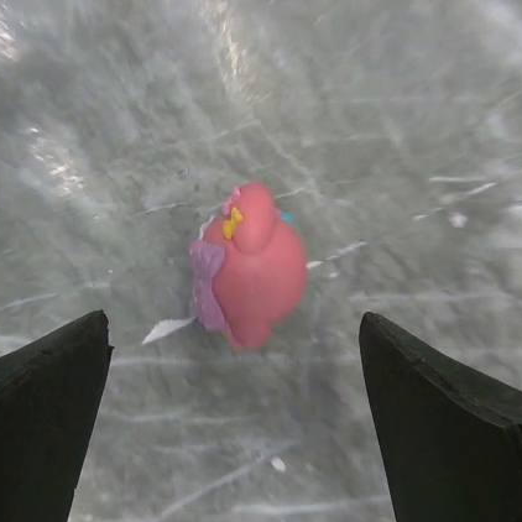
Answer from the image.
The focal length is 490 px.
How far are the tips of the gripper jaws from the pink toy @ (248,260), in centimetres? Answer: 2.2 cm
